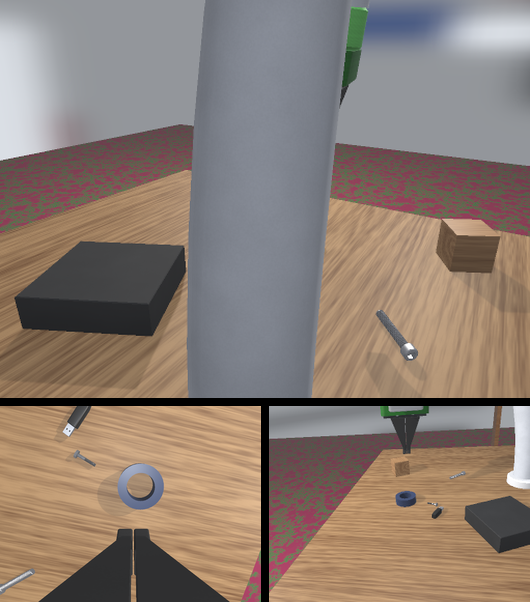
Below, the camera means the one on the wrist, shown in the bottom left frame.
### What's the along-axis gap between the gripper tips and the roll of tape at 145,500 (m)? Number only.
0.106

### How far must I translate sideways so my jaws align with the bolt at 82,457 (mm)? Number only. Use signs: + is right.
-57

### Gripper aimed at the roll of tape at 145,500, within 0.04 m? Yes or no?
yes

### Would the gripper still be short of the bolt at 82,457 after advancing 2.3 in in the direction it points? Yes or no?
yes

